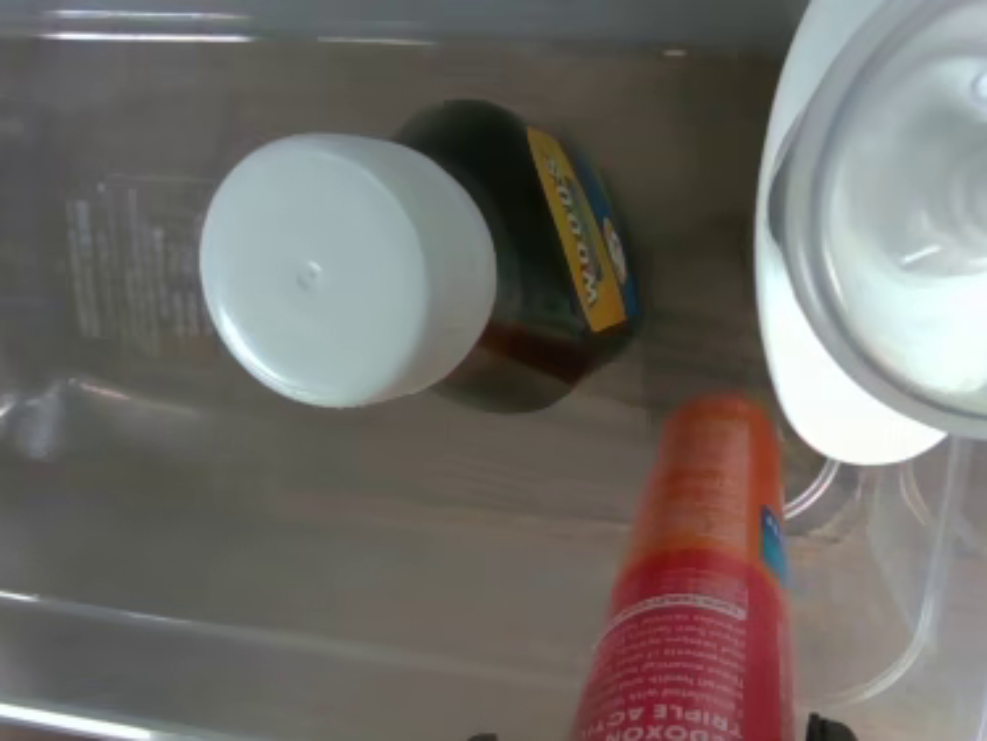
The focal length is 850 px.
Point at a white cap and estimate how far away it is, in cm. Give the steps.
Location: (345, 253)
Endpoints: (200, 270), (494, 270)
Size in pixels = 494 − 200 = 294 px
Actual size ≈ 3.3 cm
Distance = focal length × actual size ÷ size in pixels = 850 × 3.3 ÷ 294 = 9.5 cm
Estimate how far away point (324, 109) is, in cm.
20.6
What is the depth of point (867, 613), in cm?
21.5
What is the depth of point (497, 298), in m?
0.120
